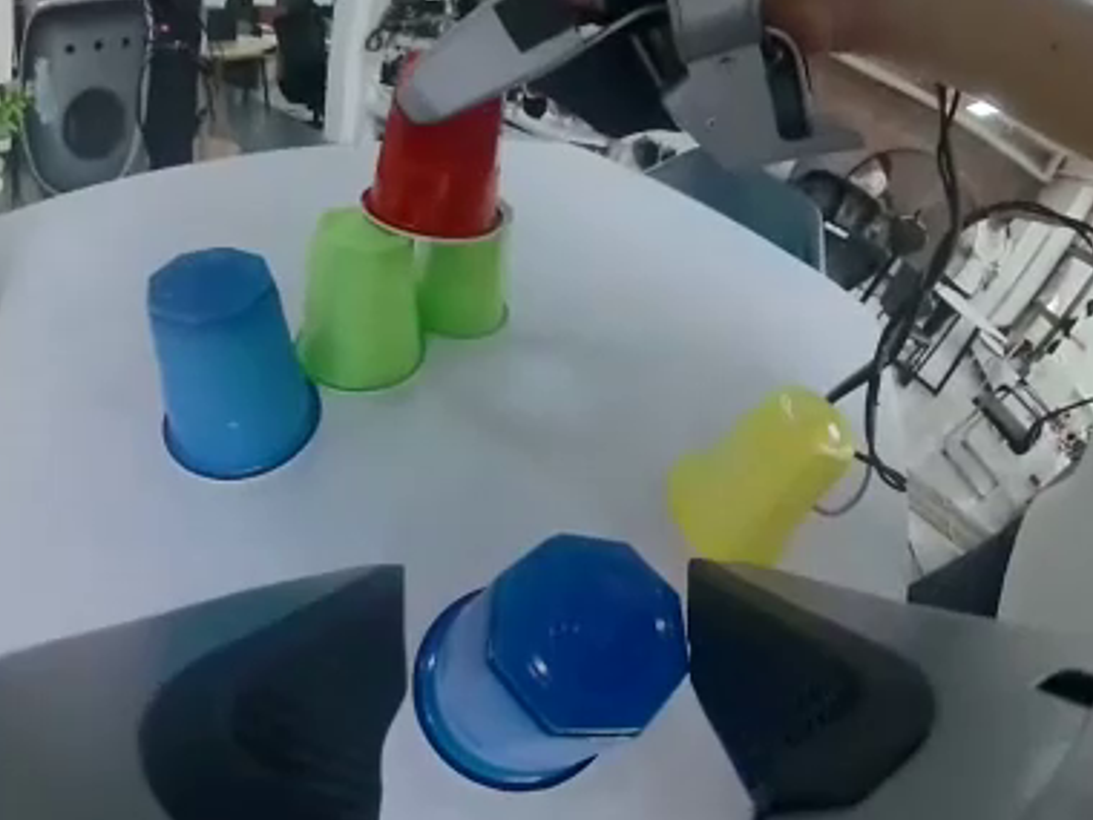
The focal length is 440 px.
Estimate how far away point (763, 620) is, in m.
0.062
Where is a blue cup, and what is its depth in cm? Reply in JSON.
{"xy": [243, 407], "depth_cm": 14.3}
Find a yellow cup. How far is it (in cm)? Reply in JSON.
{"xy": [740, 499], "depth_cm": 17.9}
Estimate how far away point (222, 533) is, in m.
0.134
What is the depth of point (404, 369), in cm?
22.1
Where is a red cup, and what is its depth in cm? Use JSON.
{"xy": [441, 171], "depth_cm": 17.1}
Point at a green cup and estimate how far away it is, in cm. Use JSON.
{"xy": [363, 340], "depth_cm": 20.0}
